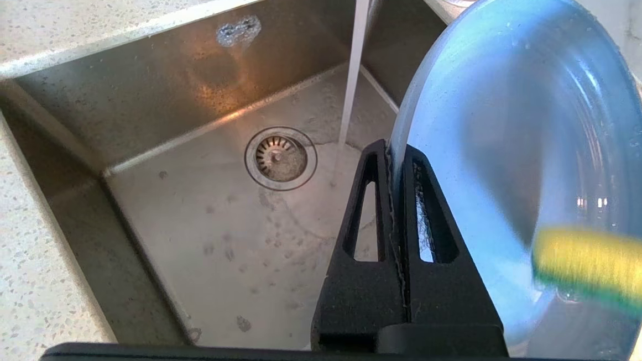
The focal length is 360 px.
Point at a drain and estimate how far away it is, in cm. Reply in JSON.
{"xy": [280, 152], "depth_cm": 56.0}
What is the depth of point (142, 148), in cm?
50.3
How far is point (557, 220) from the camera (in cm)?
20.1
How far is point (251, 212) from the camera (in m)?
0.512
